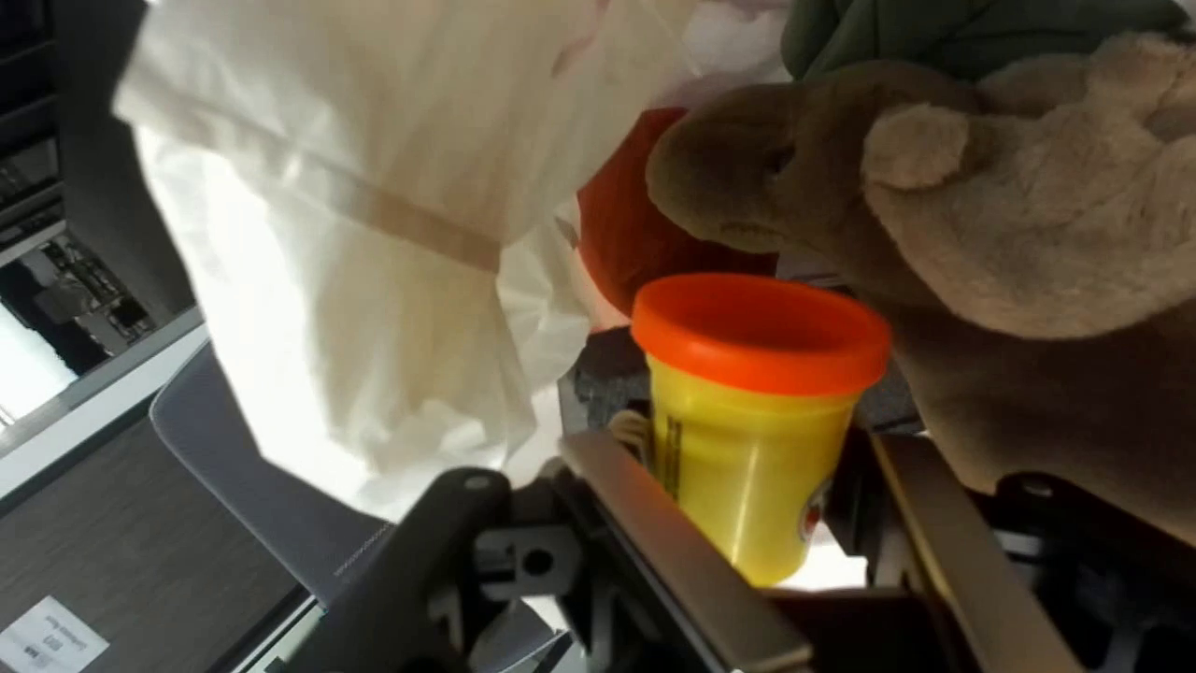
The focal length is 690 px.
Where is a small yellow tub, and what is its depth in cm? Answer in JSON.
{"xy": [747, 467], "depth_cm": 12.4}
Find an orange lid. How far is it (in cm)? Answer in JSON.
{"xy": [761, 328], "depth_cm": 12.9}
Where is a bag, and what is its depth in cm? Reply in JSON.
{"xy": [374, 281], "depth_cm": 11.0}
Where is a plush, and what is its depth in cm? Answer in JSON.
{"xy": [1028, 215], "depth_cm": 11.7}
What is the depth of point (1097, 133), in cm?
11.5
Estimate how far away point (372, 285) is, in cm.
11.0
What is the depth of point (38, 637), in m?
2.241
